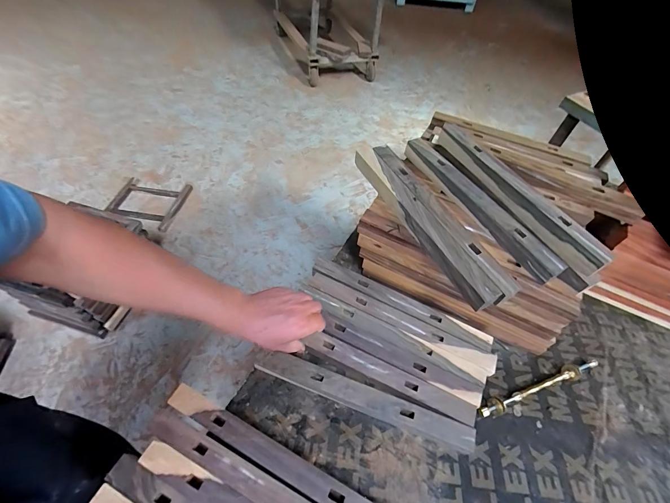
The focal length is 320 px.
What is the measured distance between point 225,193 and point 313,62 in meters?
1.484

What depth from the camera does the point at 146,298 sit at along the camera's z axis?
35.4 centimetres

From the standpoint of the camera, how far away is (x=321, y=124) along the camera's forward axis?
2264 mm

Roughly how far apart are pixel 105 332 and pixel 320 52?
2351 millimetres

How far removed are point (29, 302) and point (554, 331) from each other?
1562 millimetres

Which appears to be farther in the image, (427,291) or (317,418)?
(427,291)

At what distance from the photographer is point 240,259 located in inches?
58.90

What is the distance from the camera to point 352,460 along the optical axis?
0.435 m

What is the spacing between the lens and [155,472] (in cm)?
38.7

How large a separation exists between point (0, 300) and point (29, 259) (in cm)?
141.2

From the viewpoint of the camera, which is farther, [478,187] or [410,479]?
[478,187]

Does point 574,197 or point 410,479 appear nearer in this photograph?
point 410,479

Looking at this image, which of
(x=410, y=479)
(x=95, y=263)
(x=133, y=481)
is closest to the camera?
(x=95, y=263)

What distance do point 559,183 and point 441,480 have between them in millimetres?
518

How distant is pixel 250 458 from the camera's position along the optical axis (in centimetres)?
40.2

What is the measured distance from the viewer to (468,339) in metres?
0.525

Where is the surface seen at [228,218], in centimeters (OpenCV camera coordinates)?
(-54.9, -16.9, 163.6)

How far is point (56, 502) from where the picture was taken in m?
0.436

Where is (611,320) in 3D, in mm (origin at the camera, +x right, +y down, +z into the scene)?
(519, 130, 598)

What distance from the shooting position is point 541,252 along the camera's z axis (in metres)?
0.451

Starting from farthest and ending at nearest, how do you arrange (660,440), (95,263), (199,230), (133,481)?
1. (199,230)
2. (660,440)
3. (133,481)
4. (95,263)

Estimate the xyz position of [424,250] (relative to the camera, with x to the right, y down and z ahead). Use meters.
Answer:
(0.136, -0.001, 0.484)

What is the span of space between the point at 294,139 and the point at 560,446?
2.045 m
